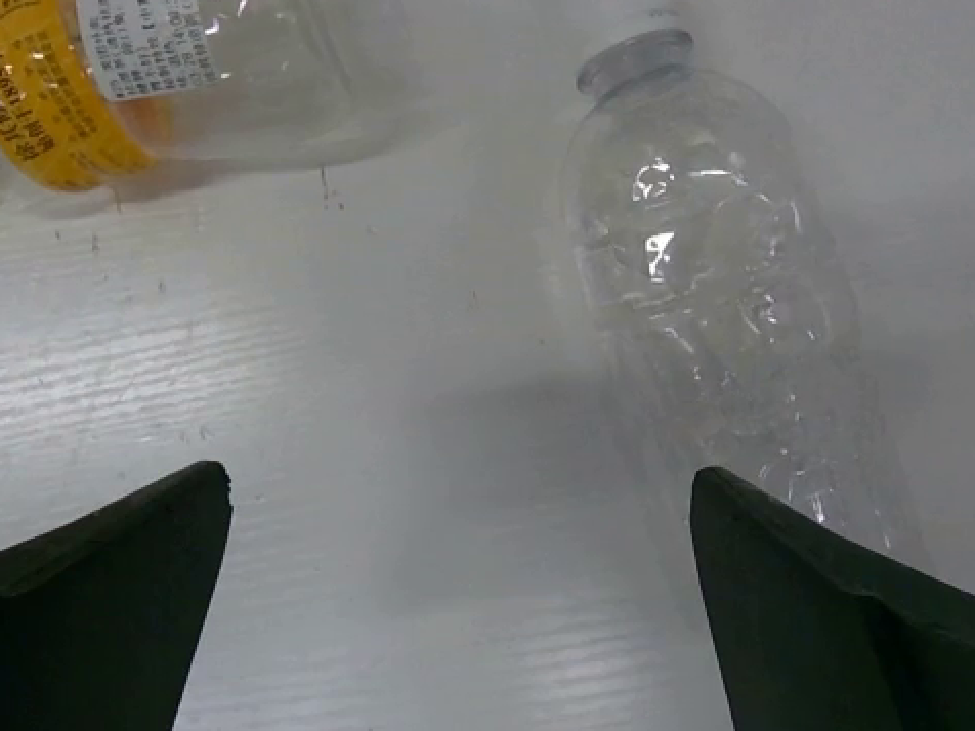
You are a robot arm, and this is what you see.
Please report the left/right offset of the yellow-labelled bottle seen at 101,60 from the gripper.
82 mm left

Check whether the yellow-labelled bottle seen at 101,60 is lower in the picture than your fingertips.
no

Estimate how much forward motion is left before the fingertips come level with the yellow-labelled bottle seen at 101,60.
89 mm

